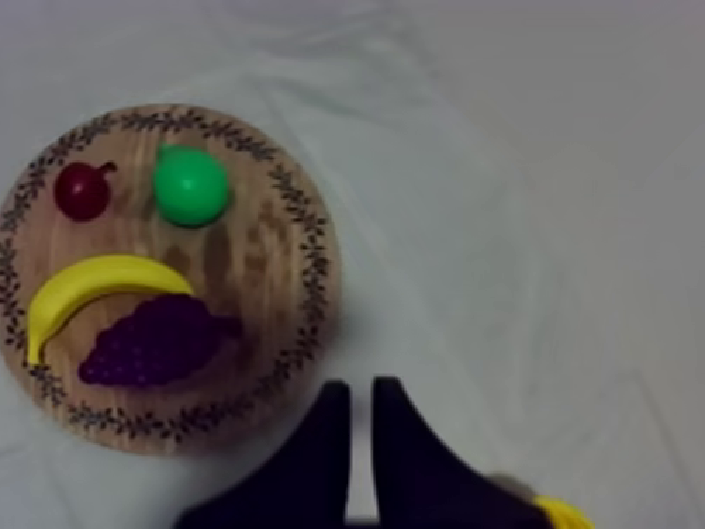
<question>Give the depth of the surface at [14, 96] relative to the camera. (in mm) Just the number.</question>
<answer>445</answer>
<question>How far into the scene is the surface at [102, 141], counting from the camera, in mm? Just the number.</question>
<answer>453</answer>
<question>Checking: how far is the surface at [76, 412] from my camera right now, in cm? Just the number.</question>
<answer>37.6</answer>
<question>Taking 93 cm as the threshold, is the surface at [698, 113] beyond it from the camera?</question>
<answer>No</answer>
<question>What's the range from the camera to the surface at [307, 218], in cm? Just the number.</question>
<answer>47.4</answer>
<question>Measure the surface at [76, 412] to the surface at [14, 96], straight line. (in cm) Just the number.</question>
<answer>30.9</answer>
